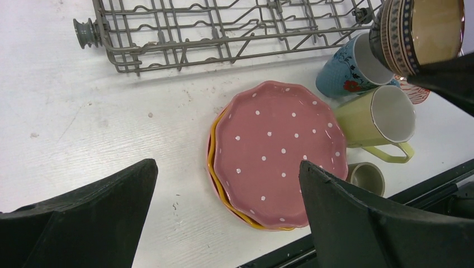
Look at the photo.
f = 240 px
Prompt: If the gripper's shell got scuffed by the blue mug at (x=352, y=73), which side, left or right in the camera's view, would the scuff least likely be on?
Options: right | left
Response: left

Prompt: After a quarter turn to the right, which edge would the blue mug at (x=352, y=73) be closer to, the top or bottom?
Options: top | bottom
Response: bottom

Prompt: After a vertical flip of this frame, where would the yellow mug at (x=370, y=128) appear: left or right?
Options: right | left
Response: right

